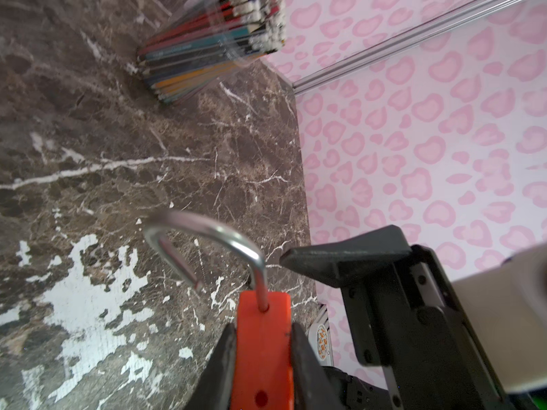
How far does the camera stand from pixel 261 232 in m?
0.516

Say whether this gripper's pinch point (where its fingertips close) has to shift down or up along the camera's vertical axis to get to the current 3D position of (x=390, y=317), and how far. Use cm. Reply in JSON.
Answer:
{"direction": "down", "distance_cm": 1.9}

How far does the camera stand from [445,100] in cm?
64.3

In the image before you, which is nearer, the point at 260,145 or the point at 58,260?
the point at 58,260

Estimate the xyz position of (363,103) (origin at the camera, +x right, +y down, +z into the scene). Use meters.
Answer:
(0.281, -0.300, 0.743)

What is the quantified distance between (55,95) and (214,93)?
25.2 centimetres

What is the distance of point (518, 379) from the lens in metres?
0.116

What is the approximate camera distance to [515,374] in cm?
11.7

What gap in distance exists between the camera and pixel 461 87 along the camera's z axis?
62.5 cm

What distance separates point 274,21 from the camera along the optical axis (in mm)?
241

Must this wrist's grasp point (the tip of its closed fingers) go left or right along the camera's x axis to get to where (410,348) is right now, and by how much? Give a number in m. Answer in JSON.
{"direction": "right", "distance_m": 0.087}

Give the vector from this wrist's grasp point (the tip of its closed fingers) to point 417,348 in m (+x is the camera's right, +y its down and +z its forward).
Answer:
(0.089, 0.026, 0.043)

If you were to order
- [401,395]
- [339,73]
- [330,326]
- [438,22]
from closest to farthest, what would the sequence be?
[401,395] → [438,22] → [339,73] → [330,326]

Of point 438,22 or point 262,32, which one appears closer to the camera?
point 262,32

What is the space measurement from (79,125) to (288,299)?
28.3 centimetres

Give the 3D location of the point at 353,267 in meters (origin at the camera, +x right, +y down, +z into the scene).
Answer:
(0.054, 0.040, 0.159)

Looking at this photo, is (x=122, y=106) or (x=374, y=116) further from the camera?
(x=374, y=116)

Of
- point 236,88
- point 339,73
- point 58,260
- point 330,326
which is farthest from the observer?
point 330,326

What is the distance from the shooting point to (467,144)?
62.8 cm

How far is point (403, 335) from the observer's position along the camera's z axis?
0.147 metres

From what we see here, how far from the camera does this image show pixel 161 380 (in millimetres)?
284

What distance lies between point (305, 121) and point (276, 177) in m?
0.336

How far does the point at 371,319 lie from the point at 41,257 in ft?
0.934

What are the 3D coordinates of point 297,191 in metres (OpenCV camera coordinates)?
(0.070, -0.038, 0.710)

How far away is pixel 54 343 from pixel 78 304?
3.3 cm

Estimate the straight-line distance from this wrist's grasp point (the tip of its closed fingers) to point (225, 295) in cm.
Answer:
32.8

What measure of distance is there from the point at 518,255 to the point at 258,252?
120mm
